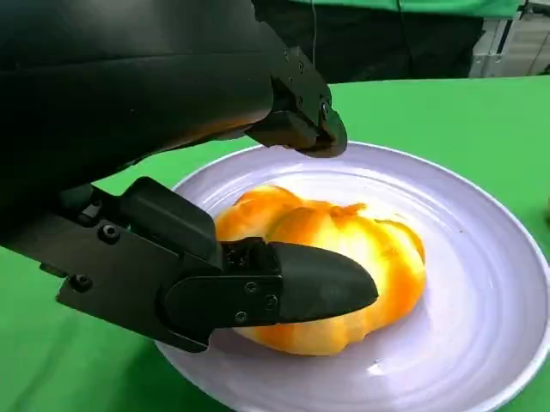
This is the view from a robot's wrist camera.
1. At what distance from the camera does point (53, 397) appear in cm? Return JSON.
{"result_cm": 13}
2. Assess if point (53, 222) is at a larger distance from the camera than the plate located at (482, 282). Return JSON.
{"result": false}
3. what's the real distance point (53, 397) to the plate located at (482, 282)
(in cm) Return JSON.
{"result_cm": 20}
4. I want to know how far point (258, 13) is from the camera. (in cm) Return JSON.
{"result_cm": 71}
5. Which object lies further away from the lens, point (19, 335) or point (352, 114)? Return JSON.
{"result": "point (352, 114)"}
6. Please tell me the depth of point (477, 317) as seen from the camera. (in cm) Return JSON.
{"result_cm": 15}
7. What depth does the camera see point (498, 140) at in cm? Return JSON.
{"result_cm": 30}
